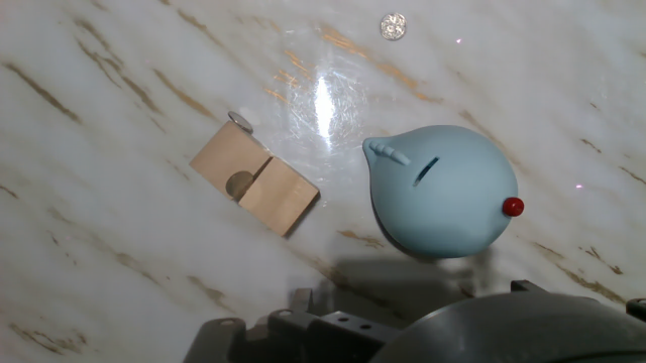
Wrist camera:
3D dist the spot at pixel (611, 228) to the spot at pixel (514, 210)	17.7 cm
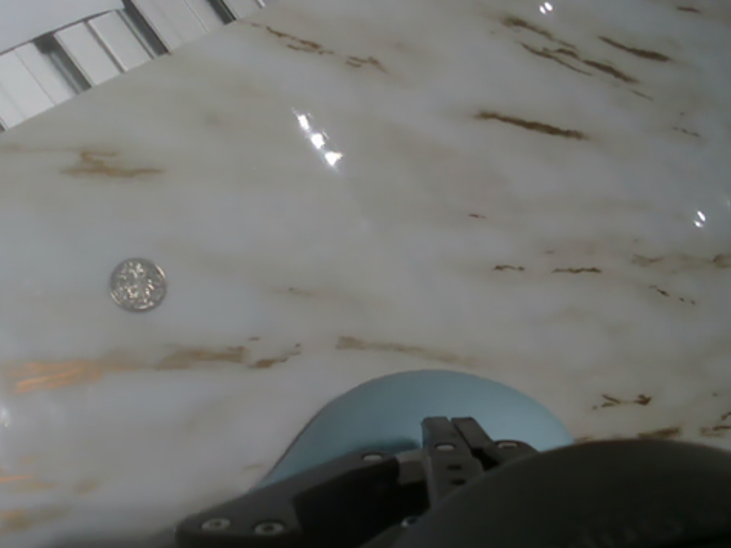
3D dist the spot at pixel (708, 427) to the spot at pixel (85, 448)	37.6 cm
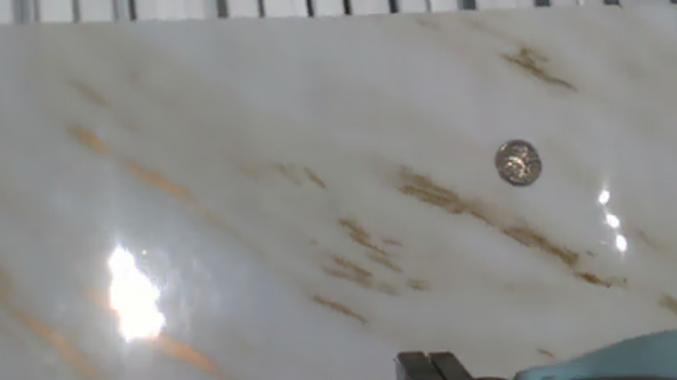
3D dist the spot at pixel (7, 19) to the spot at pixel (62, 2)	2.7 cm
